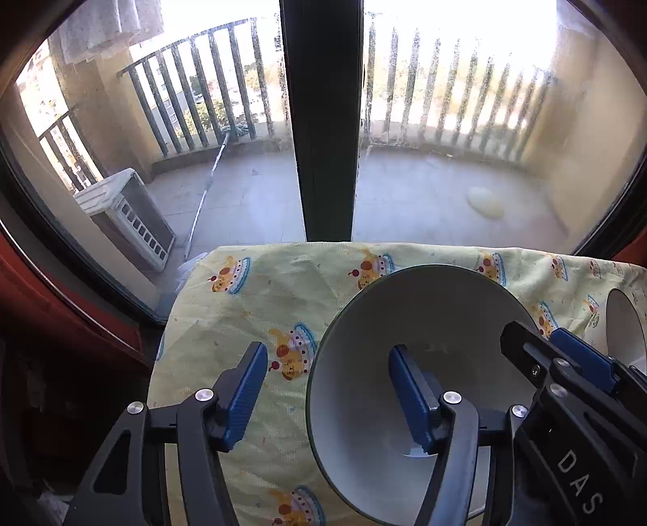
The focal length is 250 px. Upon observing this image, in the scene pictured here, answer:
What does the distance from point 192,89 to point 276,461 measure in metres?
2.02

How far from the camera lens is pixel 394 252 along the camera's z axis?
204 mm

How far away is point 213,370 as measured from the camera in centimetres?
15.1

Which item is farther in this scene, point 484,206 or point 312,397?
point 484,206

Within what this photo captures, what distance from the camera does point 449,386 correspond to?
0.12m

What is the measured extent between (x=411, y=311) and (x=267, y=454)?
12.5 cm

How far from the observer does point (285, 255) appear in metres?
0.20

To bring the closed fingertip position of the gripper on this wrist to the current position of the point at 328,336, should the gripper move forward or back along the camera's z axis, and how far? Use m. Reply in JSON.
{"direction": "back", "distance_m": 0.030}

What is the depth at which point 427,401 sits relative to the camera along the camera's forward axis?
0.239 ft

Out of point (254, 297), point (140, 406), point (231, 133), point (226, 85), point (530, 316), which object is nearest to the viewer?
point (140, 406)

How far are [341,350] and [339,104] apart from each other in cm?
23.4

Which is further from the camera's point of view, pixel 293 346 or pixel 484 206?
pixel 484 206

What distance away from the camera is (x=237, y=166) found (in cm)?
148.3

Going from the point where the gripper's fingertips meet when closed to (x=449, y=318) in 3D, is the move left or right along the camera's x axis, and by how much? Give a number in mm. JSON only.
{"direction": "right", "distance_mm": 66}

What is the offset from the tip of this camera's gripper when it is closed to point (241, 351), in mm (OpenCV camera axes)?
(-58, 13, 31)

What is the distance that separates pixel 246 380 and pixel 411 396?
63mm

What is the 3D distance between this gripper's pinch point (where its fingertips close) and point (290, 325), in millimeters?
50

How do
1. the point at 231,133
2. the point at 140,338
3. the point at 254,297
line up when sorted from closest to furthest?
the point at 254,297 → the point at 140,338 → the point at 231,133

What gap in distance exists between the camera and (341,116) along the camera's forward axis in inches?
8.60

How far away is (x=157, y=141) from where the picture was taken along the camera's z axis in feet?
4.80

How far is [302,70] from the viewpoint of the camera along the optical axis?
17.1cm

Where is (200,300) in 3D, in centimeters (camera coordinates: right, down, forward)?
(-9.8, 1.4, 17.7)

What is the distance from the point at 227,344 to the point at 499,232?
1.46m

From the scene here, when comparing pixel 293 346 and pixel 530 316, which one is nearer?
pixel 530 316

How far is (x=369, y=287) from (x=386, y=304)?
0.01 m

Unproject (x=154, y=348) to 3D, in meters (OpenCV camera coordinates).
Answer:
(-0.709, 0.274, 0.824)

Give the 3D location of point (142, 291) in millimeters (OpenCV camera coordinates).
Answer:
(-784, 38, 857)
